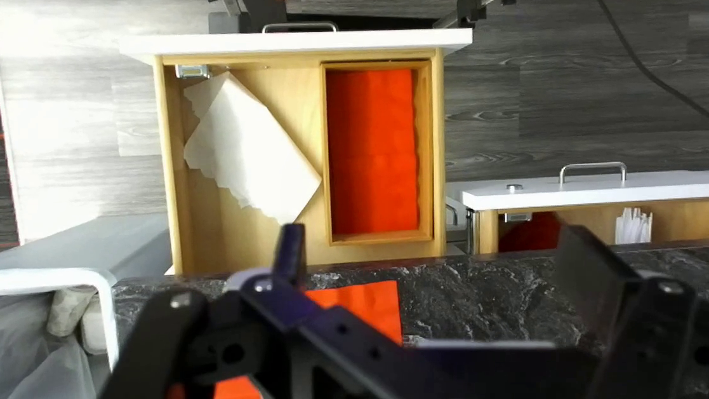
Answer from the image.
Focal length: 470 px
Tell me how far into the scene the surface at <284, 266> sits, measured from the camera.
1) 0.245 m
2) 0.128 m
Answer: 2) 0.128 m
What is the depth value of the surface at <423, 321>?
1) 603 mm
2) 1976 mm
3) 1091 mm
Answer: 1) 603 mm
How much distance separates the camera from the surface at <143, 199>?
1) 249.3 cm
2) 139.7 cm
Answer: 2) 139.7 cm
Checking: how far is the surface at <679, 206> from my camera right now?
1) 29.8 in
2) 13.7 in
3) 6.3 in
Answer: 1) 29.8 in
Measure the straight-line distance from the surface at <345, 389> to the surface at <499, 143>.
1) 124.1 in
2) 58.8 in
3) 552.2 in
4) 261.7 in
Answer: 2) 58.8 in
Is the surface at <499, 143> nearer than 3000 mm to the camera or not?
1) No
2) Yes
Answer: 2) Yes
